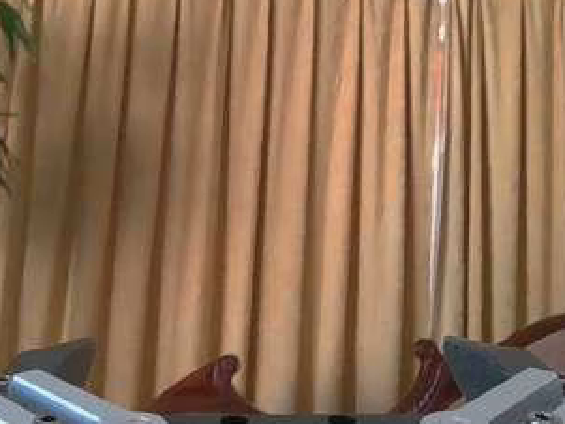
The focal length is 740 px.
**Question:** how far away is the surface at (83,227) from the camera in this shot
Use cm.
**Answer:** 267.2cm.

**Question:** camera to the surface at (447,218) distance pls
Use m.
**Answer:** 2.741m.

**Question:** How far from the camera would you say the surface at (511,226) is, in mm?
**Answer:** 2791mm.

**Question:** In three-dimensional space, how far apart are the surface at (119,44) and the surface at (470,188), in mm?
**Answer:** 1418mm.

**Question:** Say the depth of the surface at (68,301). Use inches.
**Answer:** 104.3in.

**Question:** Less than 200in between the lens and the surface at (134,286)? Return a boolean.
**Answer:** True

